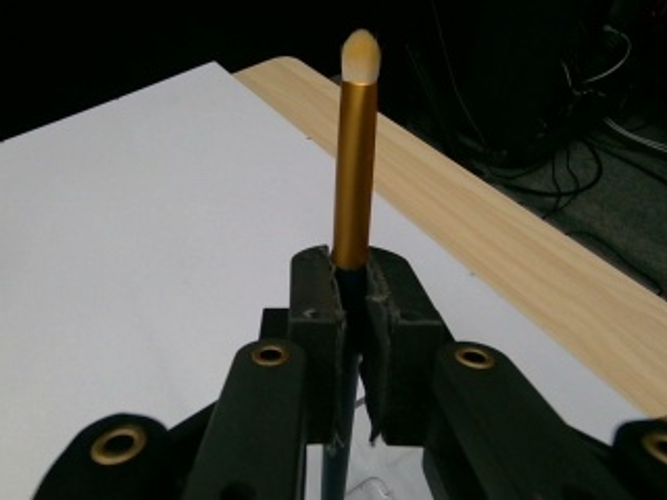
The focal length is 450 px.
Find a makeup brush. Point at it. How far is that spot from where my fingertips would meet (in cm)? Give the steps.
Where the fingertips would meet: pixel (335, 276), depth ≈ 11.2 cm
Makeup brush: pixel (359, 61), depth ≈ 8.3 cm
Ahead = object depth − fingertip depth = 8.3 − 11.2 = -2.9 cm
Right of the fingertips ≈ 0.2 cm
Down from the fingertips ≈ -4.1 cm
Distance = √(ahead² + right² + down²) = √((-2.9)² + 0.2² + (-4.1)²) = 5.0 cm
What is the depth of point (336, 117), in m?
0.478
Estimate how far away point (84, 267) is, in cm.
34.1
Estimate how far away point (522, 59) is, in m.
1.140
